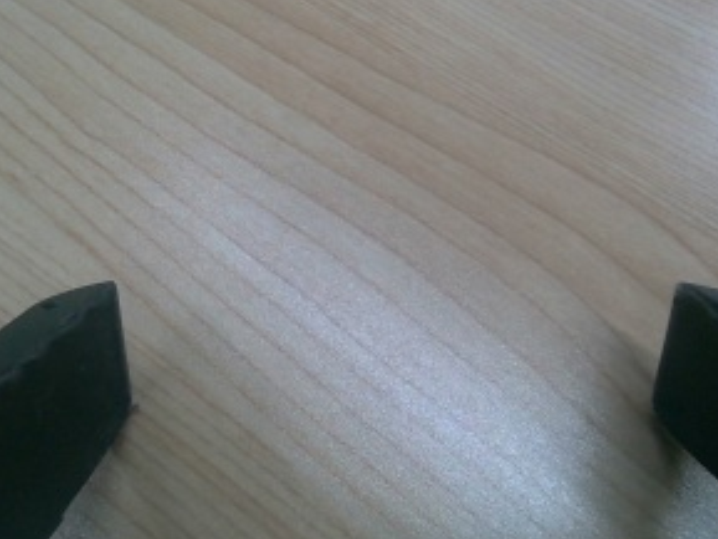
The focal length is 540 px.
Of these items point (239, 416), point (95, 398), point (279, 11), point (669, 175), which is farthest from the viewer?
point (279, 11)

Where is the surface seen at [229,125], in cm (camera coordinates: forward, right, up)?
(12.4, -3.0, 3.3)

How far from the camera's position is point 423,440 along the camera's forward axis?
95 millimetres

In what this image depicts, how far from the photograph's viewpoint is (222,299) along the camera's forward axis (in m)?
0.10

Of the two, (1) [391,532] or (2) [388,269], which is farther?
(2) [388,269]

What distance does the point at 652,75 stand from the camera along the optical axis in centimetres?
13.4

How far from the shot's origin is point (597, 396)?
9.9 cm

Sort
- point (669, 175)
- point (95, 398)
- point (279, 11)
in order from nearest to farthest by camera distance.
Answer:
point (95, 398)
point (669, 175)
point (279, 11)

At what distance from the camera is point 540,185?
0.390 ft

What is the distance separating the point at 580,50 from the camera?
137 mm

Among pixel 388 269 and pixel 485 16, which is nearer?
pixel 388 269

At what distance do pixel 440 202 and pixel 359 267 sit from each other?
0.02m

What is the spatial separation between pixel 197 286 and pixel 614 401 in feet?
0.27

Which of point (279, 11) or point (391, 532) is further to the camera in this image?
point (279, 11)

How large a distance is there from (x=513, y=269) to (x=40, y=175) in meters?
0.10

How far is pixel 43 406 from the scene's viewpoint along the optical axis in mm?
62

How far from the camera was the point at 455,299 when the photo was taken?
0.349 feet

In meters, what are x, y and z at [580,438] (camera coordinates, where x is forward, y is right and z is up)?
(0.096, 0.039, -0.030)

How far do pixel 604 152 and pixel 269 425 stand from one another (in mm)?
94

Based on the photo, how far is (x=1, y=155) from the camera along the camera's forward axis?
4.68 inches

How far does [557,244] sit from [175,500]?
87 mm

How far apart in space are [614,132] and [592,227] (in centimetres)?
2.7

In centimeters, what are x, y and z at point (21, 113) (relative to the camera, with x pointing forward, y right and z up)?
(12.4, -8.0, 3.7)
